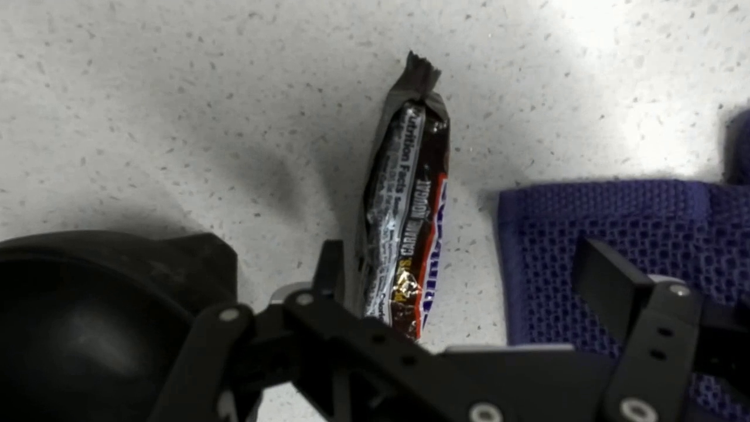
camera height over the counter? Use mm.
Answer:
~170 mm
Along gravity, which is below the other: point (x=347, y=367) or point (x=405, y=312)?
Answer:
point (x=405, y=312)
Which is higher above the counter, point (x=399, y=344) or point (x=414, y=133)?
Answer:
point (x=399, y=344)
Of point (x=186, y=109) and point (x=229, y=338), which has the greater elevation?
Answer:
point (x=229, y=338)
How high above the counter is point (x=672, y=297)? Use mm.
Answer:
~73 mm
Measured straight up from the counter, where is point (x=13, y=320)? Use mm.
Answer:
~31 mm
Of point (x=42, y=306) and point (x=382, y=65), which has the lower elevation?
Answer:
point (x=382, y=65)
